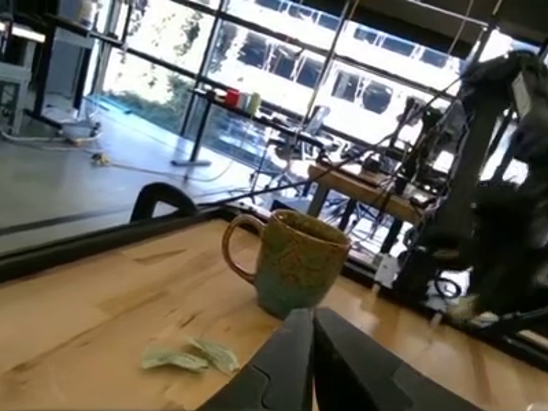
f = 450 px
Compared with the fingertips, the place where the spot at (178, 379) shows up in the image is lower.
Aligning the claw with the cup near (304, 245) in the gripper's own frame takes 2.1 centimetres right and 10.9 centimetres down.
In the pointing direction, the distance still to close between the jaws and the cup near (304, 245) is 37.4 centimetres.
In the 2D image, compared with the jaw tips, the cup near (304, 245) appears higher.
